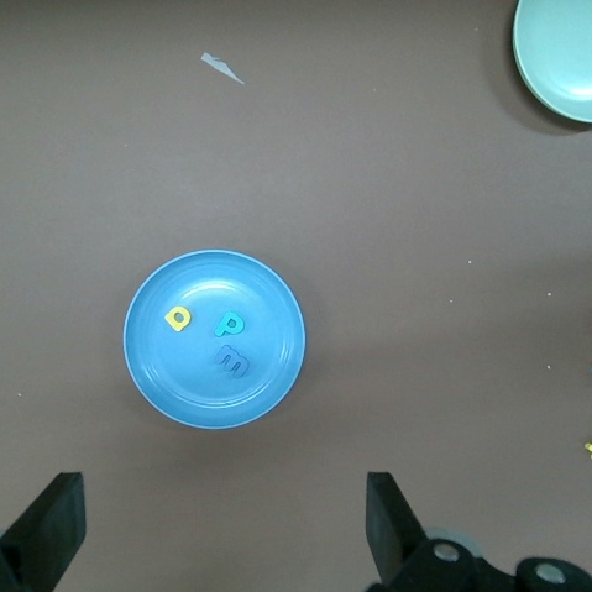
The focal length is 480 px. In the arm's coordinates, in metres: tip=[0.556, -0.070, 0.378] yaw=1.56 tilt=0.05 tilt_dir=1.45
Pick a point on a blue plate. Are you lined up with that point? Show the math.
Blue plate: at (213, 326)
Going straight down, the gripper lands at: (230, 326)
Error right in the image ~ -0.020 m
Error up in the image ~ -0.001 m
Image right, in the arm's axes = (cos(yaw), sin(yaw)) = (cos(1.56), sin(1.56)) = (0.011, 1.000)
Image up, in the arm's axes = (-sin(yaw), cos(yaw)) = (-1.000, 0.011)
Move = error right * image right + error up * image up = -0.020 * (0.011, 1.000) + (-0.001) * (-1.000, 0.011) = (0.001, -0.020) m
Target = tip + move = (0.556, -0.070) + (0.001, -0.020) = (0.557, -0.090) m
Length of the move = sqrt(0.001**2 + (-0.020)**2) = 0.02002 m
Lined up (within 0.02 m)? 0.02002 >= 0.02, so no
